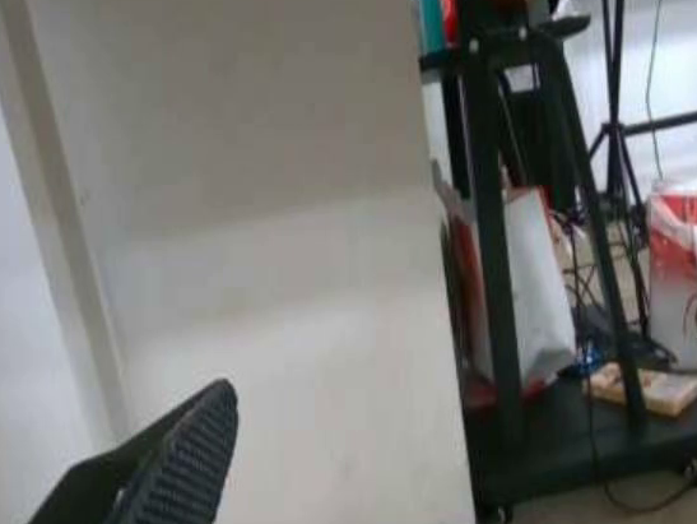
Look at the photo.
From the camera, how far is the point at (298, 185)? Measure in mm.

822mm

Does the point at (69, 196) lie beyond 2000mm of the camera? (yes/no)

No

Depth to the point at (325, 105), please. Measure in mm.

807mm

Is the separation between the point at (678, 114) and the camera under 1800mm? (yes/no)

No

